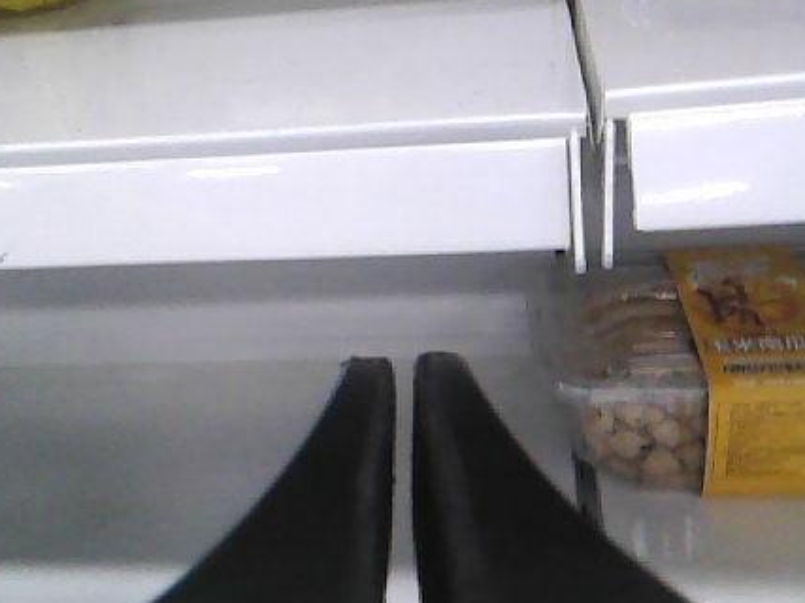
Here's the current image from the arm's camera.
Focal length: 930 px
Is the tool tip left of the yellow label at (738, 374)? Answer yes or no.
yes
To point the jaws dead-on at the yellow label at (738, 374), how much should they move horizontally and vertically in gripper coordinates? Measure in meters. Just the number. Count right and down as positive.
[0.175, 0.184]
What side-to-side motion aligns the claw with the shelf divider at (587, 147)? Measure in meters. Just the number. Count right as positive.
0.051
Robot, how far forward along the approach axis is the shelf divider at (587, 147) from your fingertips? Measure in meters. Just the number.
0.127
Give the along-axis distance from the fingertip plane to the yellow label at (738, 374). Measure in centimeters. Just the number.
30.3
